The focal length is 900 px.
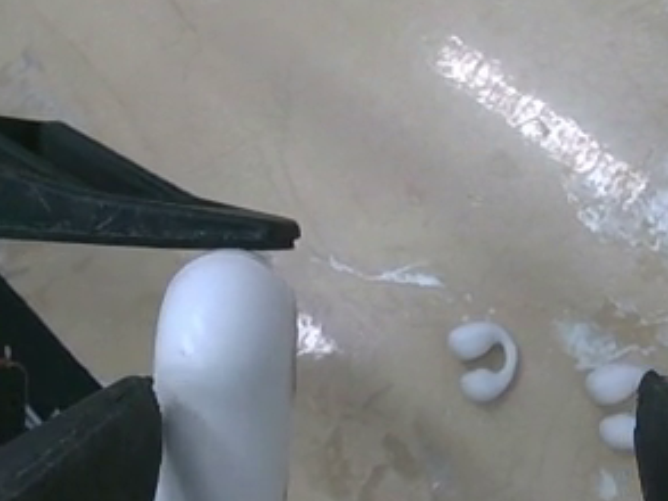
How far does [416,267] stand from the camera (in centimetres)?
33.2

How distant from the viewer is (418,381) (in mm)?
323

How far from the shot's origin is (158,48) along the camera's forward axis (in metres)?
0.40

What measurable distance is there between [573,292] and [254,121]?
150 mm

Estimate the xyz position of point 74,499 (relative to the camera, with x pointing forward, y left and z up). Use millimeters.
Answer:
(111, 32, -30)

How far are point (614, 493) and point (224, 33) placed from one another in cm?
24.3

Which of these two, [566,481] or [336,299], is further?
[336,299]

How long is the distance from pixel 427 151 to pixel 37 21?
210 mm

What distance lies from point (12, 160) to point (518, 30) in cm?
20.7

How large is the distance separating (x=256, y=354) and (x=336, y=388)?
18.1 cm

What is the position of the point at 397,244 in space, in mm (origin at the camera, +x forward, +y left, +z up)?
(337, -24, 2)

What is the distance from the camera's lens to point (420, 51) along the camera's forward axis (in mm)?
348

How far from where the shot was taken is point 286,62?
0.37 metres

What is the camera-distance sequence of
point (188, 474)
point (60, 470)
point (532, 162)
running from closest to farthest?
1. point (60, 470)
2. point (188, 474)
3. point (532, 162)

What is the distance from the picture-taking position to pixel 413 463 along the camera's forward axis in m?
0.32

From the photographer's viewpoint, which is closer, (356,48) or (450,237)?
(450,237)

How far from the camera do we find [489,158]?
12.91 inches

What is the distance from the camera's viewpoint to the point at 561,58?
0.32 m

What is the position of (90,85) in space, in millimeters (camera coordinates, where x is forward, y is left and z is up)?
(413, 108, 74)

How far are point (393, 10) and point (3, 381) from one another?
212 millimetres

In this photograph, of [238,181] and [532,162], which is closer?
[532,162]

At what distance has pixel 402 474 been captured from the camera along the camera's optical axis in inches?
12.54

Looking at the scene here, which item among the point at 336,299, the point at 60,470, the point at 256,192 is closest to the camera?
the point at 60,470
